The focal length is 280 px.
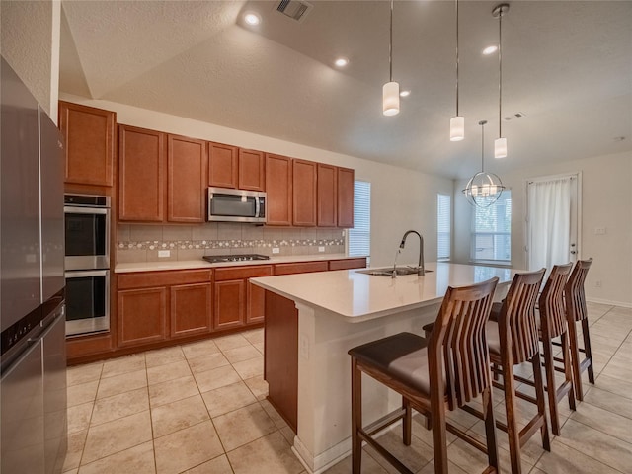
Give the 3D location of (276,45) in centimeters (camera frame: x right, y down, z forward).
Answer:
(-39, -187, 276)

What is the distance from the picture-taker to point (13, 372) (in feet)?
2.88

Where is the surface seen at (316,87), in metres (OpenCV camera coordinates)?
(0.01, -1.78, 3.37)

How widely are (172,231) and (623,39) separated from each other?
5.11m

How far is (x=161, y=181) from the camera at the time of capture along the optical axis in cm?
312

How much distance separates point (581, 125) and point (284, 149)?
4.54 meters

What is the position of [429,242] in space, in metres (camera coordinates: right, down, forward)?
(2.63, 0.13, 6.55)

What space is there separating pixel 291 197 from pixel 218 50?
6.40 ft

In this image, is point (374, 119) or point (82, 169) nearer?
point (82, 169)

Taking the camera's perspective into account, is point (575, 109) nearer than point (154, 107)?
No

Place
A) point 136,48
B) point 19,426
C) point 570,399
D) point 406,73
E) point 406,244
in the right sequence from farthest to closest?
1. point 406,244
2. point 406,73
3. point 136,48
4. point 570,399
5. point 19,426

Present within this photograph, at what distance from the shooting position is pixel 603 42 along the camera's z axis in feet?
8.91

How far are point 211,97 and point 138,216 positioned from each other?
1.58 metres

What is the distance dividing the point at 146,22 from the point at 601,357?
16.8ft

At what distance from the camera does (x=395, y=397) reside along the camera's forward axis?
6.19 feet

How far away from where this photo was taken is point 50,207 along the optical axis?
1212 mm

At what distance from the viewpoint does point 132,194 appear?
296 cm

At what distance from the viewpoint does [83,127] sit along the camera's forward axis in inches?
99.5

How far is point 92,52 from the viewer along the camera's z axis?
2371 millimetres

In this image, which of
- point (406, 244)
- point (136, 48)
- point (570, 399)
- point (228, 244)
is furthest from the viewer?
point (406, 244)

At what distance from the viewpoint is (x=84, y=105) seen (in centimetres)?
271

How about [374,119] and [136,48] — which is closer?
[136,48]

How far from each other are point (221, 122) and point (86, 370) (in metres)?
3.08
